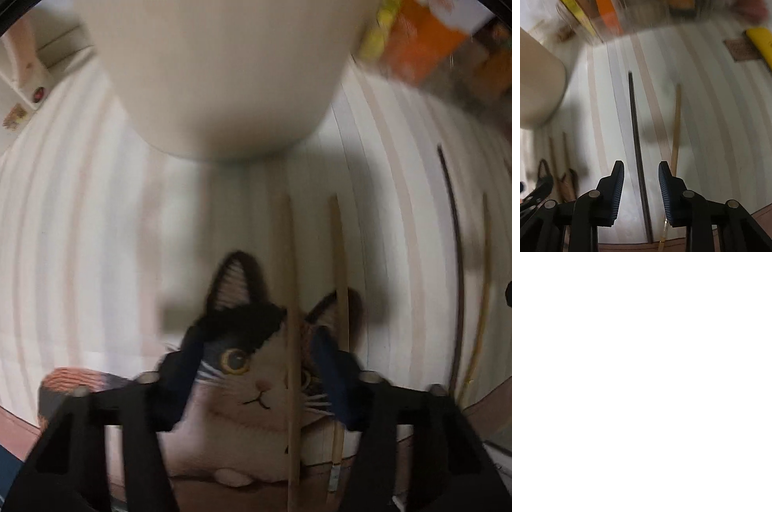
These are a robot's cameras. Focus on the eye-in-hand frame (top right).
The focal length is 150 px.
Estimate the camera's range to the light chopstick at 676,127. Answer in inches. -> ~7.7 in
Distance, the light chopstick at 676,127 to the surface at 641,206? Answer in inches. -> ~4.6 in
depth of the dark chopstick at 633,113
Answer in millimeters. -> ~210 mm
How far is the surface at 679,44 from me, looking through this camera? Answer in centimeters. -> ~22.2 cm
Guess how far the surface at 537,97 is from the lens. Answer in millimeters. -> ~181 mm
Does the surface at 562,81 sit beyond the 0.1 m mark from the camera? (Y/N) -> Y
